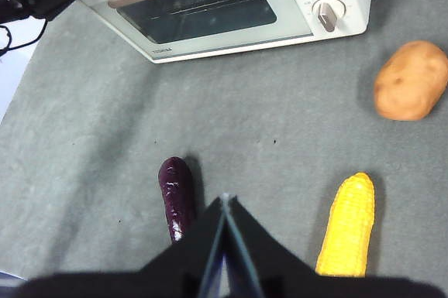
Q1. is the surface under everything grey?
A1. yes, it's grey

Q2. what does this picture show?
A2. a robot gripper's view of a grey surface with a corn cob, a potato, a dark purple eggplant-like vegetable and part of a white toaster oven.

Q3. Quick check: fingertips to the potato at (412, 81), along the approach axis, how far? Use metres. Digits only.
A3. 0.227

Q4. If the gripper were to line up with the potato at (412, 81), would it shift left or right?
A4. right

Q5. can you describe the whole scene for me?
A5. a grey surface is seen from above, with a white toaster oven partly in view at the top. a potato sits on the right, a yellow corn cob is at the lower right, and a long dark purple vegetable lies left of the middle. the blurry dark gripper pokes in from the bottom edge.

